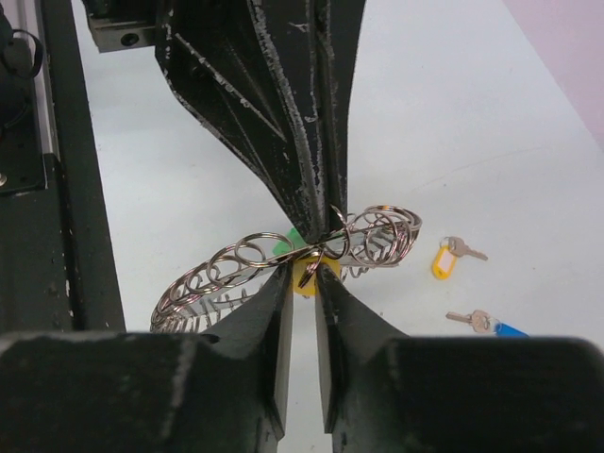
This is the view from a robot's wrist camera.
What's the distance from the claw tips to the yellow tag located at [444, 264] in millimetres?
322
